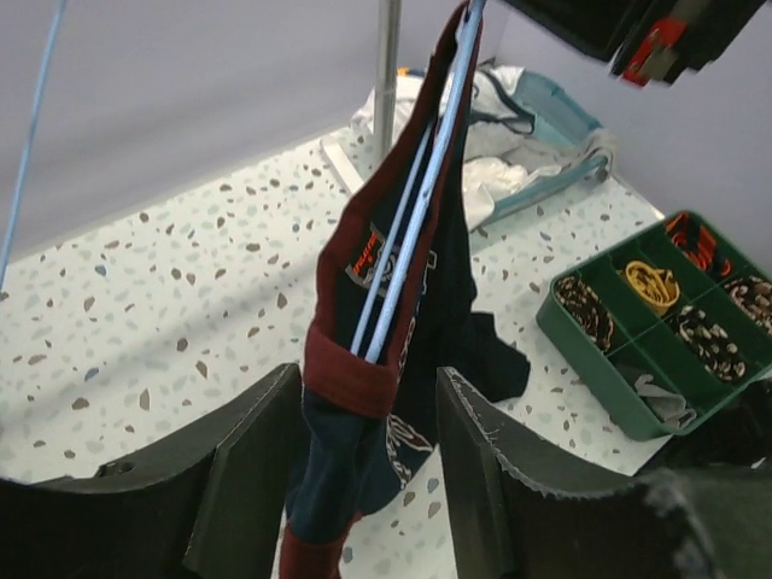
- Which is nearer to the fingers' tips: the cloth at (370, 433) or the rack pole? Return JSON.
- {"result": "cloth"}
